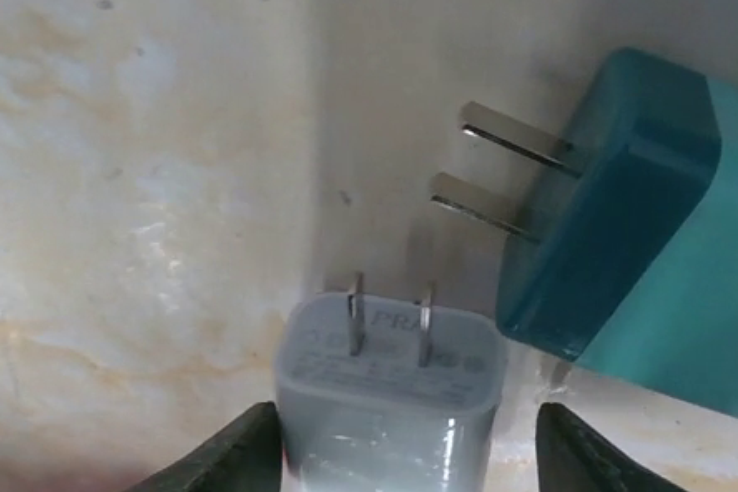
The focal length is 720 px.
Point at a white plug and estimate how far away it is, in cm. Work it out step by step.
Pixel: (391, 366)
Endpoints: (277, 384), (491, 424)
Apparent size = sqrt((491 - 277)^2 + (424 - 384)^2) = 218 px
Real size ≈ 3.8 cm
Distance from the camera = focal length * real size / apparent size = 720 * 3.8 / 218 = 12.6 cm
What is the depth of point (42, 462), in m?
0.219
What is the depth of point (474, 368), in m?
0.126
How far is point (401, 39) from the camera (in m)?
0.105
